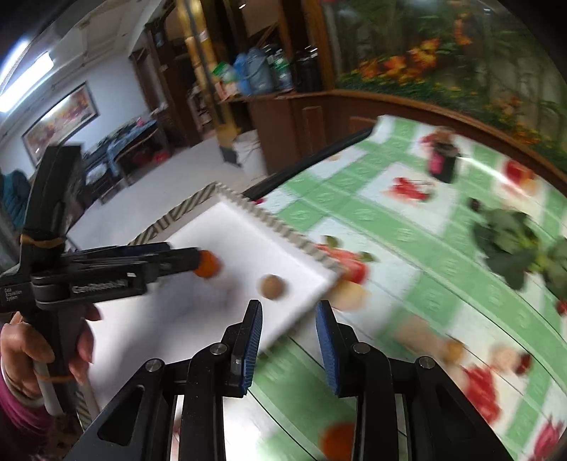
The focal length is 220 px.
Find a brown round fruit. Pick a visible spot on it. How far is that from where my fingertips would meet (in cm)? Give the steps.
Where the fingertips would meet: at (286, 312), depth ≈ 12.9 cm
Brown round fruit: at (272, 286), depth ≈ 19.9 cm
Ahead = object depth - fingertip depth = 19.9 - 12.9 = 7.0 cm
Right of the fingertips ≈ -1.3 cm
Down from the fingertips ≈ -0.5 cm
Distance = √(ahead² + right² + down²) = √(7.0² + (-1.3)² + (-0.5)²) = 7.1 cm
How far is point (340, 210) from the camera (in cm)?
28.4
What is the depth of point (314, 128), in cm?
123.7
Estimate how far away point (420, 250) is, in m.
0.217
